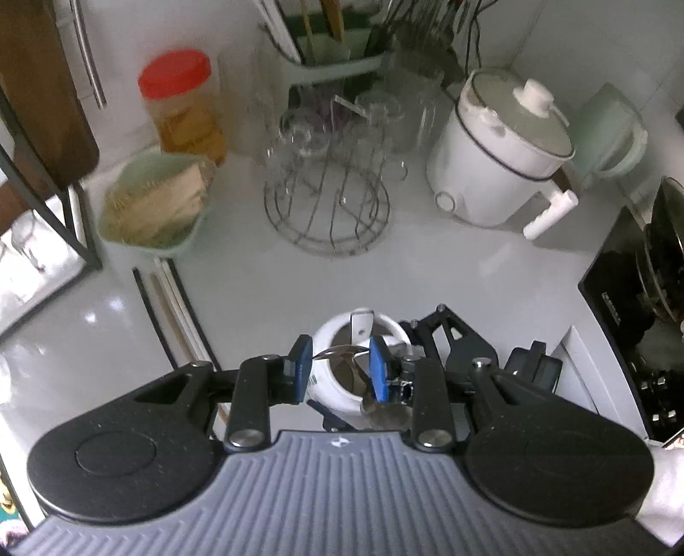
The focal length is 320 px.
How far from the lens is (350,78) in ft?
1.30

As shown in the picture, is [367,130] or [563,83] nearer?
[367,130]

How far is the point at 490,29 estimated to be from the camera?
58.2 cm

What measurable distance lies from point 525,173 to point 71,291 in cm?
60.3

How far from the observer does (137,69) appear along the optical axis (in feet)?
0.96

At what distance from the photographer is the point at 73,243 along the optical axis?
268 millimetres

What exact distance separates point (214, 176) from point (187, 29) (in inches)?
8.62

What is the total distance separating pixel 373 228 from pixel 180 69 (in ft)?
1.05

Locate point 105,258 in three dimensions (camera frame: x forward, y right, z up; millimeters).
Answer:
(338, -310, 14)

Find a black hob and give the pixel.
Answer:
[633,308]

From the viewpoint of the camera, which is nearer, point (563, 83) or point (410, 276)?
point (410, 276)

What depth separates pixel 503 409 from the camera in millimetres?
65

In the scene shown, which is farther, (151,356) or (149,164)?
(149,164)

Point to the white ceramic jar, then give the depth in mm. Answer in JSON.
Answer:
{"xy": [327, 387], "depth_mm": 225}

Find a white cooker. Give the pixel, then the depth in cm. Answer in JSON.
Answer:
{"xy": [500, 158], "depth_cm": 33.6}

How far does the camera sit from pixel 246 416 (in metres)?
0.07

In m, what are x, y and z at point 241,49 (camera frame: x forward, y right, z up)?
(0.328, -0.129, 0.283)

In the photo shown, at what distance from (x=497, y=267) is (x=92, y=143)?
575 millimetres

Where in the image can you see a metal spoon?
[342,352]

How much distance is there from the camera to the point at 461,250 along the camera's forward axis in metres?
0.44

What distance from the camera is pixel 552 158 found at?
0.30 metres
